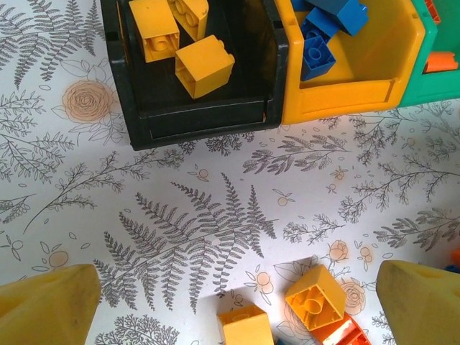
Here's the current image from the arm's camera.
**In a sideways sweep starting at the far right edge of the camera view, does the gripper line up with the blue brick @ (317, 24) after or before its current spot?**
Before.

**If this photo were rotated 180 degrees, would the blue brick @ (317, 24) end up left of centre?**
Yes.

